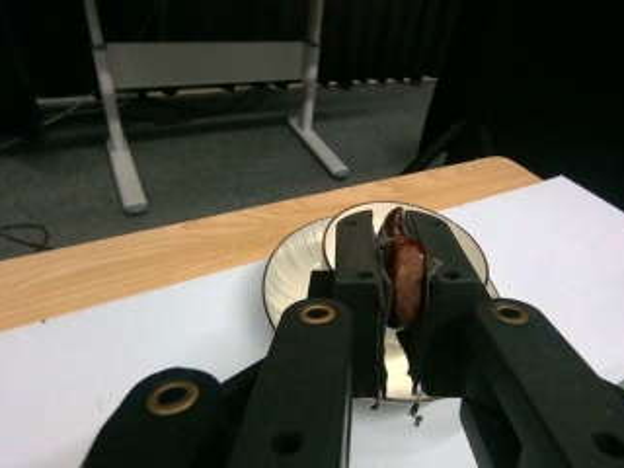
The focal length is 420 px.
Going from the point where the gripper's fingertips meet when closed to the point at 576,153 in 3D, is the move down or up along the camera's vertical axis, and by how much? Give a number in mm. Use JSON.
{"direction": "up", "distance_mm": 222}

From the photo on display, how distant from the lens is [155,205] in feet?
4.692

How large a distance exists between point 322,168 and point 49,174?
0.954 meters

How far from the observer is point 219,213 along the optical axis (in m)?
1.432

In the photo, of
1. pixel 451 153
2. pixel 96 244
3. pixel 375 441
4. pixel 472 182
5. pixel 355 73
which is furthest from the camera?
pixel 355 73

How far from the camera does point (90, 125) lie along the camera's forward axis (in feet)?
5.847

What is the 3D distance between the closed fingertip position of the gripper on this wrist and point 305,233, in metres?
0.247

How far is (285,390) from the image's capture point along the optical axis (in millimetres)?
57

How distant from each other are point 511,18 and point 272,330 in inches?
49.92

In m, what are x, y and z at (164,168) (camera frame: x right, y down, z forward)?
(-0.535, -0.240, 1.601)

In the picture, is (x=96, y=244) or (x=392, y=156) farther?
(x=392, y=156)

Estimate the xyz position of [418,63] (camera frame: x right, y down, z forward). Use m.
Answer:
(0.651, -1.045, 2.537)

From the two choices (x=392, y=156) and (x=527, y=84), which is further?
(x=392, y=156)

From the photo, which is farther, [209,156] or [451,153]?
[209,156]

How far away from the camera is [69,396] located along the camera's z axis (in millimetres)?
265

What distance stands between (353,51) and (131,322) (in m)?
2.302

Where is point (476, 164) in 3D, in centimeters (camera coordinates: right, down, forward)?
(23.6, -10.0, 58.9)

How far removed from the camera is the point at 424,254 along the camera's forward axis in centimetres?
8.8

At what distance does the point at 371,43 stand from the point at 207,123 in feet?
3.493

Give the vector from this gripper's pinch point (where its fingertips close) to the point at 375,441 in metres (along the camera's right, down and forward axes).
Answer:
(0.019, 0.120, 0.144)

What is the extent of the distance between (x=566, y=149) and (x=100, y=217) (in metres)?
1.376

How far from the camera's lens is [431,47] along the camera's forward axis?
250.1 centimetres

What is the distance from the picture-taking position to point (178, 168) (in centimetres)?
160.9

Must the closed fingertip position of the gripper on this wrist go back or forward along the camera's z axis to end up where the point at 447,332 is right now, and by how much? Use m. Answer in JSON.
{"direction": "back", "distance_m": 0.032}

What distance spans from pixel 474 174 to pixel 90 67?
185.8cm

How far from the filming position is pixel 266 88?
7.466 feet

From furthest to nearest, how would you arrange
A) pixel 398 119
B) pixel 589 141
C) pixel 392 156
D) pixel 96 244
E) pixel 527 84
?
pixel 398 119
pixel 392 156
pixel 527 84
pixel 589 141
pixel 96 244
